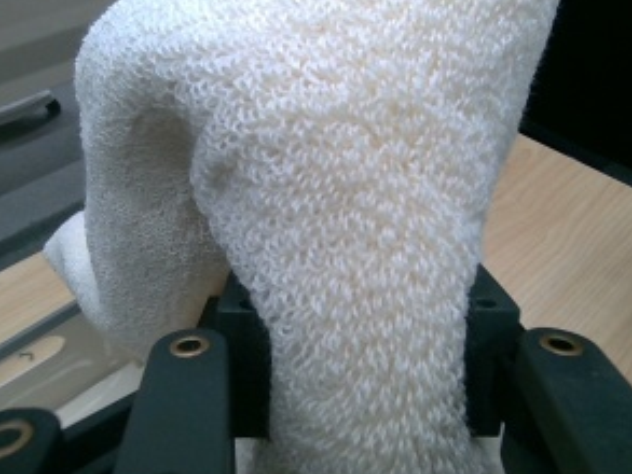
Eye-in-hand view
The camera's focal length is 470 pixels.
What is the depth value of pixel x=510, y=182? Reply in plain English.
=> Somewhere near 53.3 cm.
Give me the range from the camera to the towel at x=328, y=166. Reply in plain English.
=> The towel at x=328, y=166 sits about 6.7 cm away.
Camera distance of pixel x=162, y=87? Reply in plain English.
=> 7.3 cm or so.
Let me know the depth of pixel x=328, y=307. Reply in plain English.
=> 6.9 cm.
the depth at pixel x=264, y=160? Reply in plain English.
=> Approximately 6.9 cm.
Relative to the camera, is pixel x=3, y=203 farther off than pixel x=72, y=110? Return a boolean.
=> false
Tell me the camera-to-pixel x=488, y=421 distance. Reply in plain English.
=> 7.5 cm.
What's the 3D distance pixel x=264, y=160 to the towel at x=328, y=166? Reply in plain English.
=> Close to 1.0 cm.
